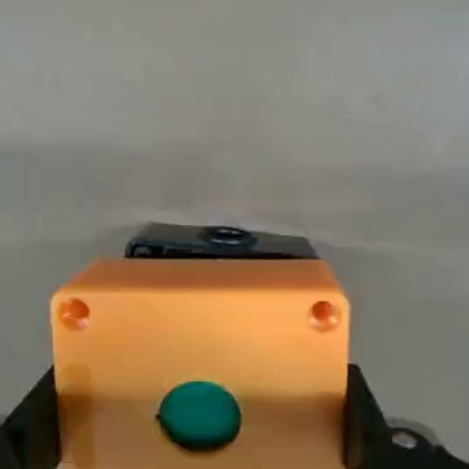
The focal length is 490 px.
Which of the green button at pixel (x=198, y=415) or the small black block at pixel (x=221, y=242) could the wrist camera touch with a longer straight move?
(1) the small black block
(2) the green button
1
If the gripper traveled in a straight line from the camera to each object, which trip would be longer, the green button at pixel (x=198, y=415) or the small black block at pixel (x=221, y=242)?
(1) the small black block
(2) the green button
1
